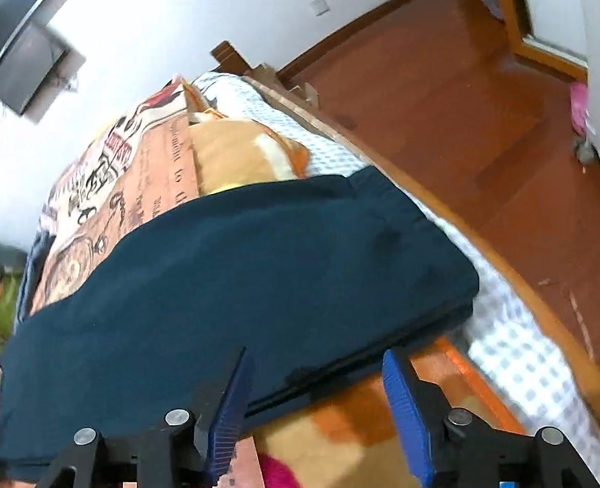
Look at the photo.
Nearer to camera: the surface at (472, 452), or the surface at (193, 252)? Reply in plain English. Should be the surface at (472, 452).
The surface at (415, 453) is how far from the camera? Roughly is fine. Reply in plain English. The depth is 65 mm.
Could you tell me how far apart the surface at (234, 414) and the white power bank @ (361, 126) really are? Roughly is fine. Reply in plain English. I'd need a view that shows the white power bank, and this one doesn't.
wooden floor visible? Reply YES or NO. YES
